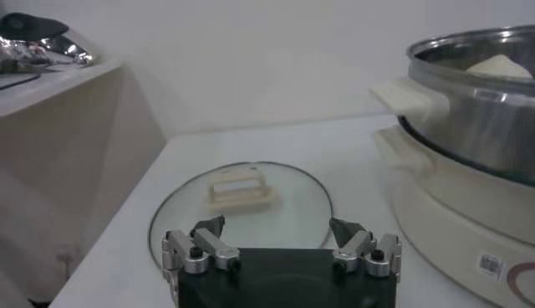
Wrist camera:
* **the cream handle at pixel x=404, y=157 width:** 36 millimetres
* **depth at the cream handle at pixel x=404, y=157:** 275 millimetres
